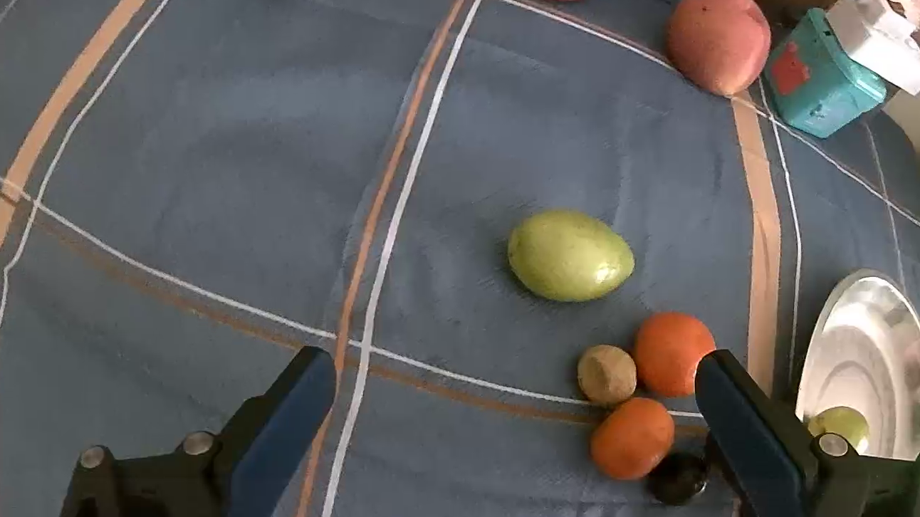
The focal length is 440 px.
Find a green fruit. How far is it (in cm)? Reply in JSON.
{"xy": [567, 256], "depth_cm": 16.8}
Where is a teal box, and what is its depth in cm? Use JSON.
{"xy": [819, 85], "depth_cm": 26.9}
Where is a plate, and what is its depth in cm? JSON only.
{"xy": [867, 355], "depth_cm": 24.4}
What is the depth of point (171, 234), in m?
0.149
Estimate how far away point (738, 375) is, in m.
0.085
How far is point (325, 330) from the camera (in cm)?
15.8
